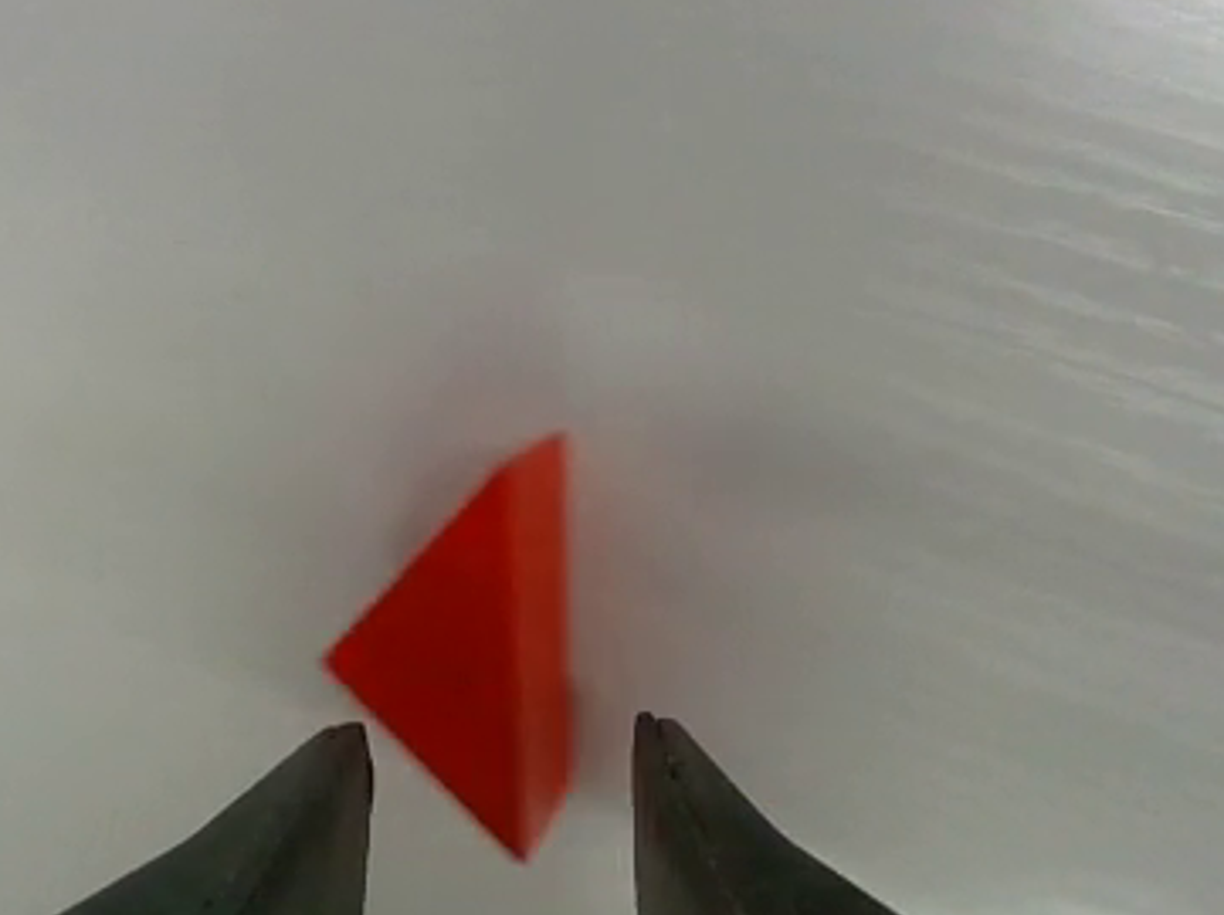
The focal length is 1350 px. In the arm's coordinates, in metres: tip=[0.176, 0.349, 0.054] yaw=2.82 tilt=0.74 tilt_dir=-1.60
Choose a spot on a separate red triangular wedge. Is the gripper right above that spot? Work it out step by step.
Separate red triangular wedge: pixel (459, 652)
Spot straight below the gripper: (539, 718)
Error right in the picture ≈ -0.010 m
Error up in the picture ≈ 0.008 m
Picture right, in the arm's axes = (cos(yaw), sin(yaw)) = (cos(2.82), sin(2.82)) = (-0.949, 0.316)
Picture up, in the arm's axes = (-sin(yaw), cos(yaw)) = (-0.316, -0.949)
Move = error right × picture right + error up × picture up = -0.010 × (-0.949, 0.316) + 0.008 × (-0.316, -0.949) = (0.007, -0.011) m
New position = tip + move = (0.176, 0.349) + (0.007, -0.011) = (0.183, 0.338) m
Length of the move = √(0.007² + (-0.011)²) = 0.013 m
Lined up (within 0.02 m)? 0.013 < 0.02, so yes
